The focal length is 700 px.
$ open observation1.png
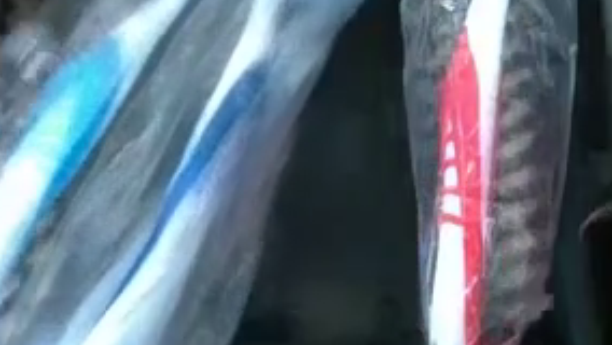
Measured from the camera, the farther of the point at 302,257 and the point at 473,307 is the point at 302,257.
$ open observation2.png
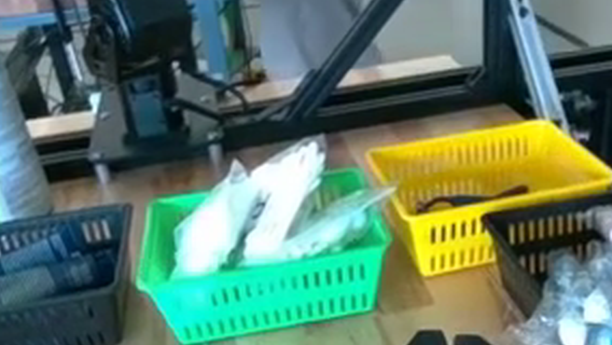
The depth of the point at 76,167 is seventy-one centimetres.
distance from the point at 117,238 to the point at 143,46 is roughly twenty-one centimetres
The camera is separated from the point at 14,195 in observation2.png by sixty-one centimetres.
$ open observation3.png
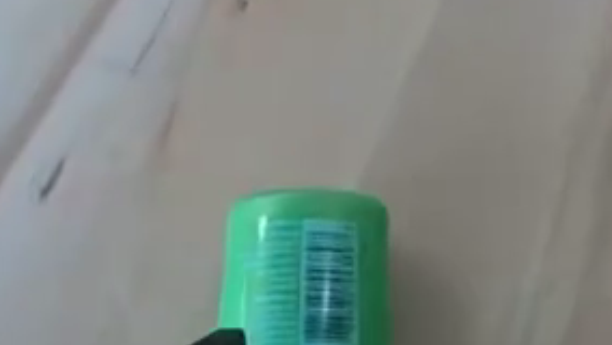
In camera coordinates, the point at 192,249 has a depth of eighteen centimetres.
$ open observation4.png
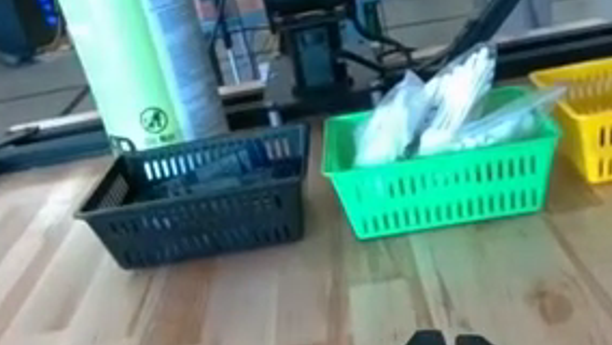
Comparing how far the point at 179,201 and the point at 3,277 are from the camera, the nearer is the point at 179,201.
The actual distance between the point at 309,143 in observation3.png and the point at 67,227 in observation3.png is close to seven centimetres.
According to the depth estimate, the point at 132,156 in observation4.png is fifty-seven centimetres from the camera.
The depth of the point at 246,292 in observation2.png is forty-three centimetres.
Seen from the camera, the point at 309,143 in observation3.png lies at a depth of nineteen centimetres.
